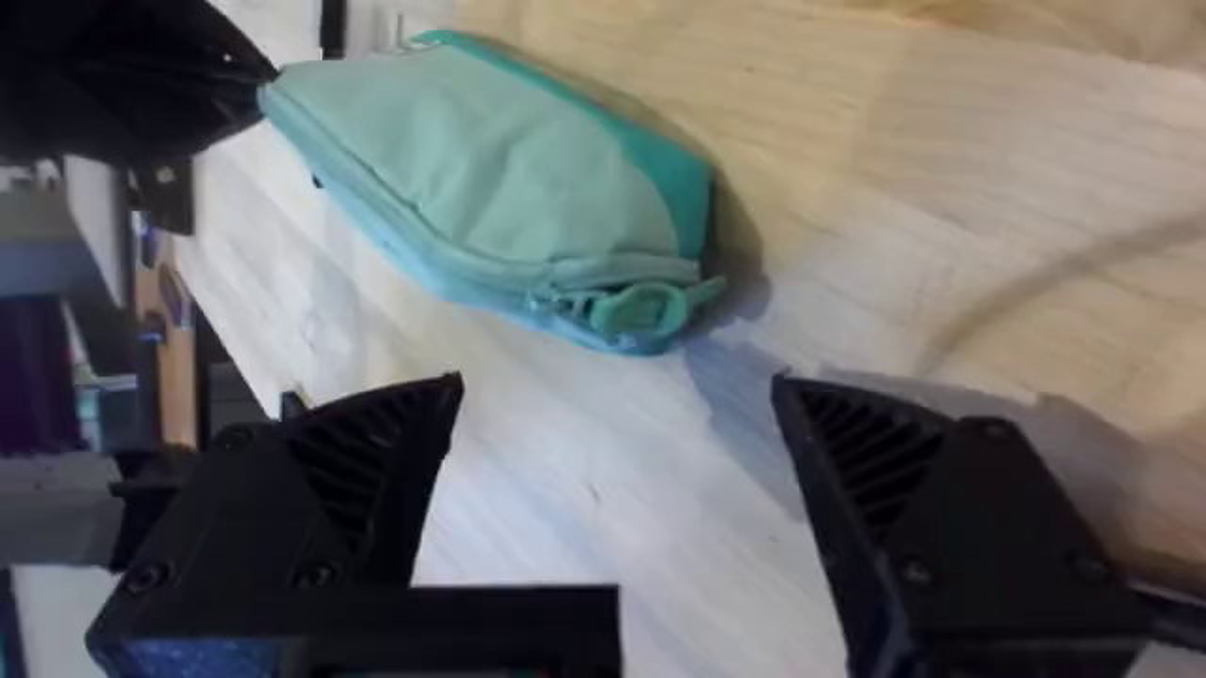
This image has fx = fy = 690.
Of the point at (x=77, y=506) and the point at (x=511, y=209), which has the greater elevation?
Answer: the point at (x=77, y=506)
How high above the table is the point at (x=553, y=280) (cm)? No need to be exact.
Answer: approx. 7 cm
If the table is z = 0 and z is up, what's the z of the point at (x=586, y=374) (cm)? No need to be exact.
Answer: approx. 0 cm
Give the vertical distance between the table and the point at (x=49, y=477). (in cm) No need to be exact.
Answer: approx. 18 cm
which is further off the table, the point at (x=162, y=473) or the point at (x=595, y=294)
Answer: the point at (x=162, y=473)
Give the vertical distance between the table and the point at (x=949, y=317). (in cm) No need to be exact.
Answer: approx. 0 cm
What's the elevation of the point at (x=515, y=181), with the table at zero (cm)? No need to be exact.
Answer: approx. 6 cm
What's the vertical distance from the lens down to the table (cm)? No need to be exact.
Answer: approx. 19 cm
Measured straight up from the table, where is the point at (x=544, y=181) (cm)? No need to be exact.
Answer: approx. 6 cm
